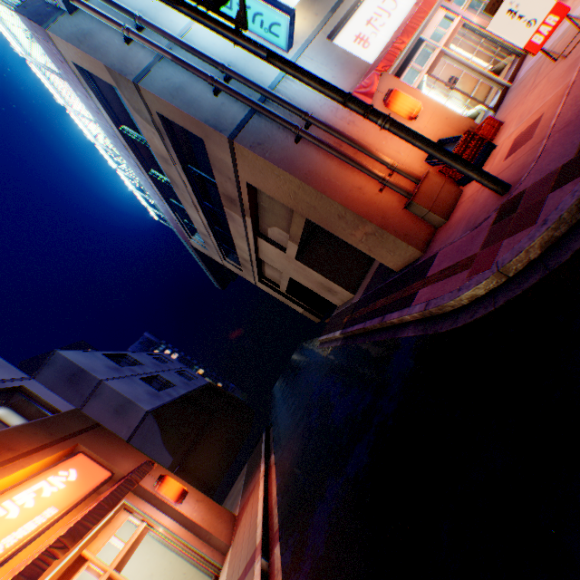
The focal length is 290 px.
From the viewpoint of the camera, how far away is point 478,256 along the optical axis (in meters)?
4.48

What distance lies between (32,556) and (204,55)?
11.2m

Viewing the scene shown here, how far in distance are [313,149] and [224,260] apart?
49.6ft

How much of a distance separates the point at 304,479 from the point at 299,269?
9675 mm

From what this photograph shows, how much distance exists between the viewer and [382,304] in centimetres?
807

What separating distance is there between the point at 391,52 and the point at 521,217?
604 cm

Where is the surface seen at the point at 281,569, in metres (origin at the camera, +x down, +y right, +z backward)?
(4.93, -0.15, -5.12)

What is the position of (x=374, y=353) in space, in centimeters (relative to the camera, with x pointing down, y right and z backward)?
(155, 206, -705)

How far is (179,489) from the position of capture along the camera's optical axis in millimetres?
8500

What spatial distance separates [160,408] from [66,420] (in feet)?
25.1

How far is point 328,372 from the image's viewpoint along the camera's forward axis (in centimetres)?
1042

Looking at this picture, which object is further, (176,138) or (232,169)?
(176,138)

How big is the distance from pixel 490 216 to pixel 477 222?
15.1 inches

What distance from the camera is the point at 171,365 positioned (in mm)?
27828

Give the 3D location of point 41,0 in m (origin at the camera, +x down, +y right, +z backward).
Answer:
(-8.04, -6.91, -8.05)

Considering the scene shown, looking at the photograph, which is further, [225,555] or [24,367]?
[24,367]

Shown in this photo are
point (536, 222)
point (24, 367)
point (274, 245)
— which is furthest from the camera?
point (24, 367)

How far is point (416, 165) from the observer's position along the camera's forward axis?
306 inches

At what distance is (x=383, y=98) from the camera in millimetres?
7445

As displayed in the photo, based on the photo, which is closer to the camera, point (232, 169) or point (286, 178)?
point (286, 178)

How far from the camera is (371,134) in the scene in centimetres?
788

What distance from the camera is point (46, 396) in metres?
9.84

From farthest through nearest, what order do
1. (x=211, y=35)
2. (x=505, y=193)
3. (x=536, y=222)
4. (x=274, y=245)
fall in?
(x=274, y=245), (x=211, y=35), (x=505, y=193), (x=536, y=222)
